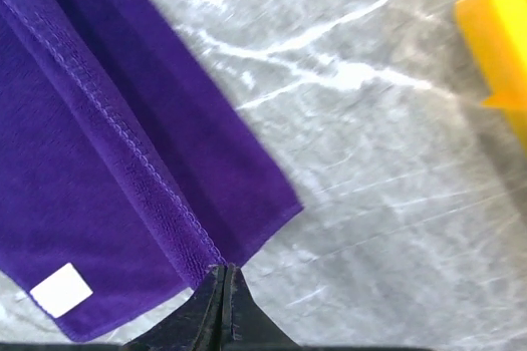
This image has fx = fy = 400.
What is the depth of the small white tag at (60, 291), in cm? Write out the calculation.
Actual span ~ 2.6 cm
Edge pixels: (49, 276), (73, 308)
Span in the image = sqrt((73 - 49)**2 + (308 - 276)**2) = 40 px
Distance = focal length * actual span / span in the image = 400 * 2.6 / 40 = 26.0 cm
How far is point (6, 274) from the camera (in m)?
0.25
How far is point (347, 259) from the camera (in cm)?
24.0
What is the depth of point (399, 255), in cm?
23.9
